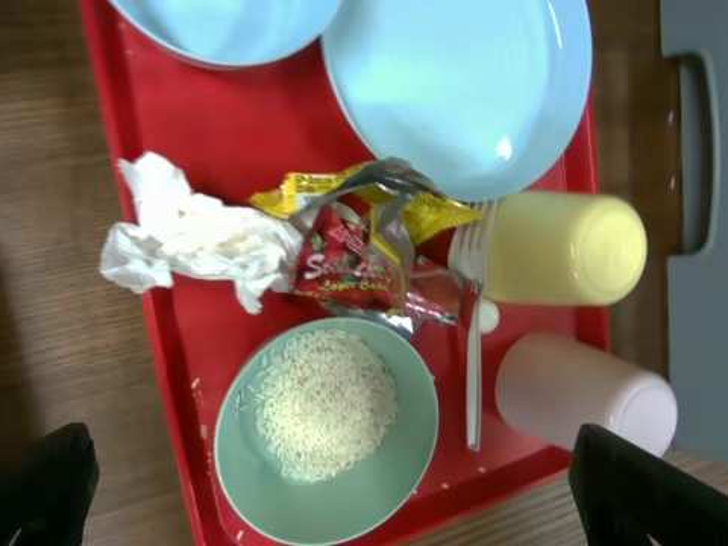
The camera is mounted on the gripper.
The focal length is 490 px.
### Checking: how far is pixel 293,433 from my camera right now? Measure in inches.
~11.0 in.

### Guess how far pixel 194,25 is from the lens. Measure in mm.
~246 mm.

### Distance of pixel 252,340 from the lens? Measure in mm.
~273 mm.

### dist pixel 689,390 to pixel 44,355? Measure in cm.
~45.2 cm.

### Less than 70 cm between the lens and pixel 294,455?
Yes.

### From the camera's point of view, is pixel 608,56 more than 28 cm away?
Yes.

